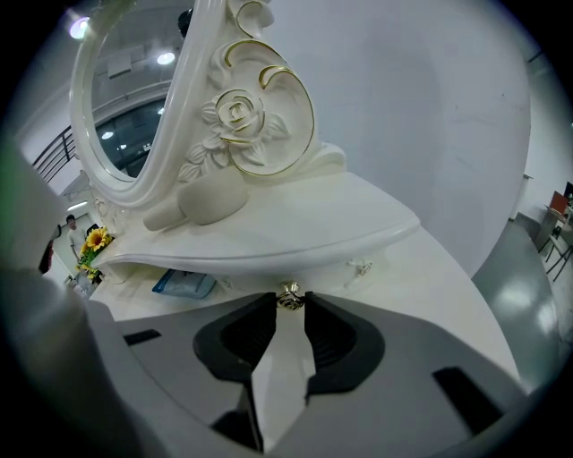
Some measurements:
### In terms of distance to the camera, which is greater: the surface at 262,199 or the small metal drawer knob seen at 289,295? It may not be in the frame, in which case answer 'not visible'.
the surface at 262,199

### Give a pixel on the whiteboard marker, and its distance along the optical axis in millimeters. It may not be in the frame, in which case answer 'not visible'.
not visible

### Depth estimate for the raised shelf seen at 296,223, please. It may not be in the frame, in which case answer 'not visible'.
91 millimetres

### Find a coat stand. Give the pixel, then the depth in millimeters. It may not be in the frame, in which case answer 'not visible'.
not visible

### What's the distance from my viewpoint to the surface at 204,141?
147 millimetres

### What distance separates the surface at 252,118 from the camera?
119 millimetres

